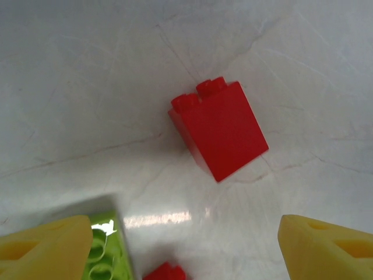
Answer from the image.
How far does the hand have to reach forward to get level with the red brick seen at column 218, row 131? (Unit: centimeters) 2.9
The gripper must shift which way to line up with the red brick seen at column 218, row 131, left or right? right
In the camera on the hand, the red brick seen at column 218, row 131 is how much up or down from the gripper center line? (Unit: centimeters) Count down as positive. -3.0
